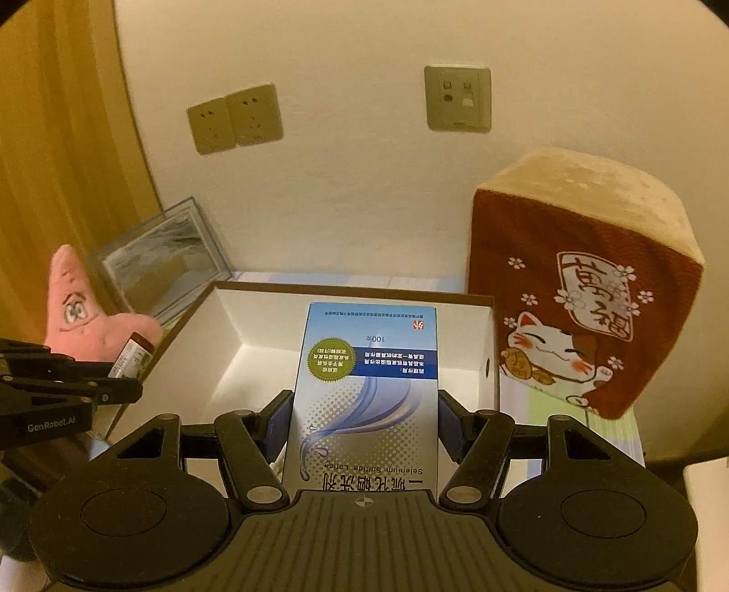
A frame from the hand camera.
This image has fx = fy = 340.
how far away is the point at x=349, y=329 from the camera in this shot
Answer in centimetres.
Roughly 14.4 cm from the viewpoint.
What's nearer the camera in this picture, the point at x=149, y=113 or the blue carton near x=365, y=396?
Closer: the blue carton near x=365, y=396
Depth check: which is nearer the camera, the point at x=238, y=163 or the point at x=229, y=293?
That's the point at x=229, y=293.
please estimate depth for the point at x=258, y=112
Answer in centimetres.
Approximately 42.3 cm.
Give me the range from the camera to the point at x=529, y=159. Answer in centimetres.
It's 31.8 cm away.
